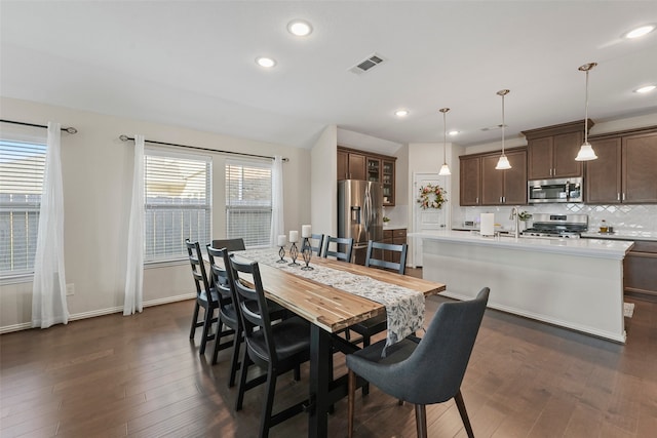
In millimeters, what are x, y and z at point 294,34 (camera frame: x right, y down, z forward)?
(-277, -1486, 2260)

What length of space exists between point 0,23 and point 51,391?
2.80 metres

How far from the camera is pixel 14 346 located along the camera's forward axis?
2646mm

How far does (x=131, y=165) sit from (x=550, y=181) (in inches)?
253

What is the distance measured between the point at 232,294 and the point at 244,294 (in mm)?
329

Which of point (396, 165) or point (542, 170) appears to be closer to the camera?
point (542, 170)

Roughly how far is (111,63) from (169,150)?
1282 millimetres

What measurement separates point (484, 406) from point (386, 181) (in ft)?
15.8

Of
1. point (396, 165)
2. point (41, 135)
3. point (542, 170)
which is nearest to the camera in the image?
point (41, 135)

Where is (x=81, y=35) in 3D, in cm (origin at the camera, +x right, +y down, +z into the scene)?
(-200, -149, 228)

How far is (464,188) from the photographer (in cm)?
604

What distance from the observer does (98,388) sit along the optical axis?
2.04m

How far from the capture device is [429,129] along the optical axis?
5023 millimetres

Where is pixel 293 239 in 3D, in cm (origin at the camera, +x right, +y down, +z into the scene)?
(-32, 19, 253)

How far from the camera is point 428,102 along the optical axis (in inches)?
146

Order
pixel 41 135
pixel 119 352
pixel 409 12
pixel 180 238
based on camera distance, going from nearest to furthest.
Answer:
pixel 409 12
pixel 119 352
pixel 41 135
pixel 180 238

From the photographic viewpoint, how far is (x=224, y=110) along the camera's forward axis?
3.87 metres

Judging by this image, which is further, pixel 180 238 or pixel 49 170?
pixel 180 238

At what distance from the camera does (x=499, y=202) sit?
5.50 meters

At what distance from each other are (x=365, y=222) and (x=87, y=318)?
407 cm

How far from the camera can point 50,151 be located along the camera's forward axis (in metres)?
3.00

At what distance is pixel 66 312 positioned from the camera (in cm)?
314

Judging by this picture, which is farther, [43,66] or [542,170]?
[542,170]
